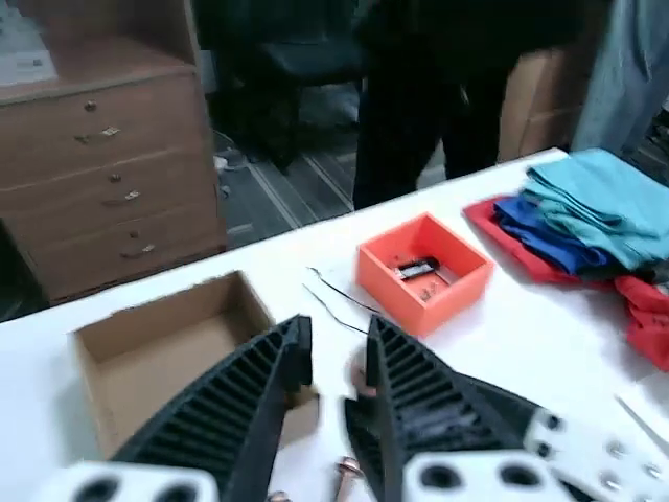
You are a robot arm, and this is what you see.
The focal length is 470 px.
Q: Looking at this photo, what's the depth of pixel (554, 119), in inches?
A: The depth is 69.6 inches.
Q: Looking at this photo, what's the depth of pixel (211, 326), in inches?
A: The depth is 17.9 inches.
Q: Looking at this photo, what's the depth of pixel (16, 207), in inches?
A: The depth is 41.1 inches.
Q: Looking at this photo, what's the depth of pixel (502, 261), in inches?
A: The depth is 21.3 inches.
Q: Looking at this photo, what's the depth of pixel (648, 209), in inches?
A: The depth is 21.4 inches.
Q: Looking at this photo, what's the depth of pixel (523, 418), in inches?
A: The depth is 6.1 inches.
